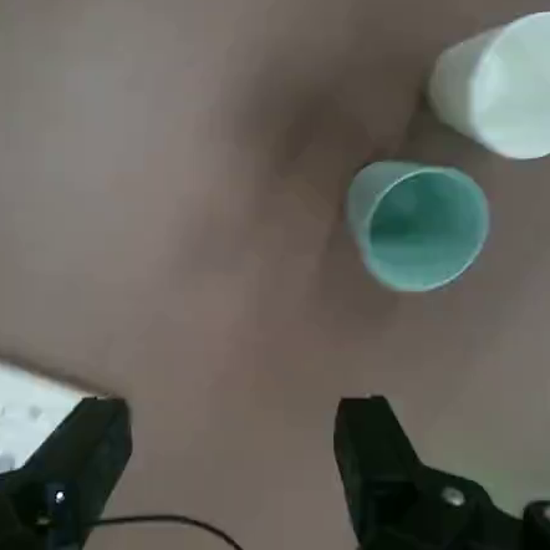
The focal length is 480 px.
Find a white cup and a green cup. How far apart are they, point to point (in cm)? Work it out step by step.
White cup: pixel (519, 88), depth ≈ 30.5 cm
Green cup: pixel (417, 217), depth ≈ 34.8 cm
Gap across the image ≈ 9.5 cm
Depth gap = 34.8 − 30.5 = 4.3 cm
Total distance = √(gap across the image² + depth gap²) = √(9.5² + 4.3²) = 10.4 cm
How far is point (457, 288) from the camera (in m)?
0.399
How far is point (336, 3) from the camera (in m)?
0.312
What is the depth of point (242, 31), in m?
0.312
